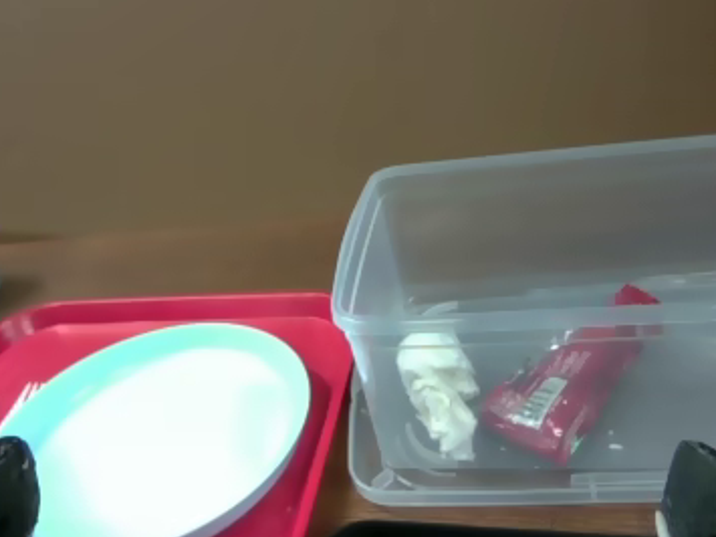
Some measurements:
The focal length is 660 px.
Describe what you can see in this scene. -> A pale plate sits on a red tray on the left. To the right is an open, see-through plastic bin holding a crumpled white item and a red wrapper with a barcode. Dark gripper tips show at the lower left and right edges.
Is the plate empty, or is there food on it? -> It looks empty
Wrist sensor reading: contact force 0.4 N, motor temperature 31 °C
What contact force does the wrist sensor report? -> The wrist sensor reports a contact force of 0.4 N.
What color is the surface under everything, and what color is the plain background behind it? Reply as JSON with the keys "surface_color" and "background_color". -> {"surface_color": "brown", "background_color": "brown"}
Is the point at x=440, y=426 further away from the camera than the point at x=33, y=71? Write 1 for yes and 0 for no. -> 0
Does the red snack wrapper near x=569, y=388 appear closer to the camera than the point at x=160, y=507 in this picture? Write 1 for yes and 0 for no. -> 1
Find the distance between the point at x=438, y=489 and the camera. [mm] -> 320
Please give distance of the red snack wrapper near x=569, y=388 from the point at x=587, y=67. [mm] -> 356
